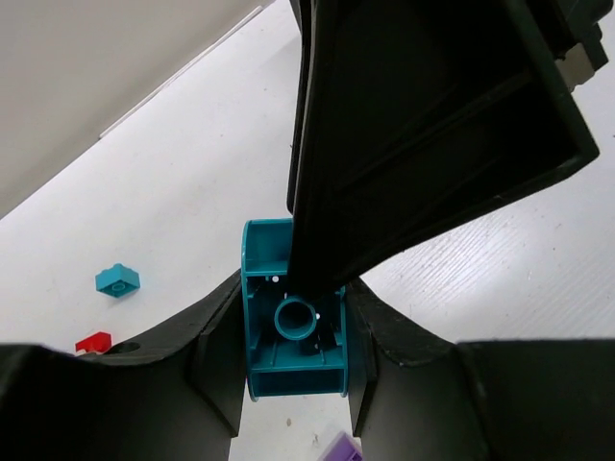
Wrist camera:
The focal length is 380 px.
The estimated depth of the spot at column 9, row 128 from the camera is 51 cm.
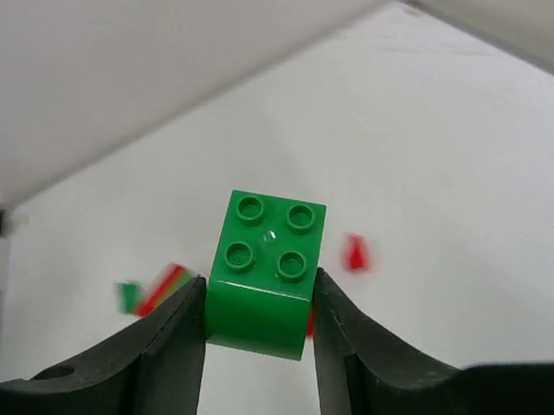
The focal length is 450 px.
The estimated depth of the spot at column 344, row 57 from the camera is 66 cm.
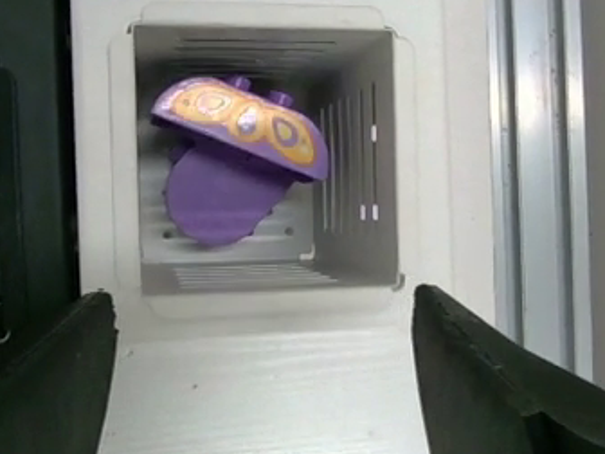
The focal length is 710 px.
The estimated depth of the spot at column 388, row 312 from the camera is 21 cm.
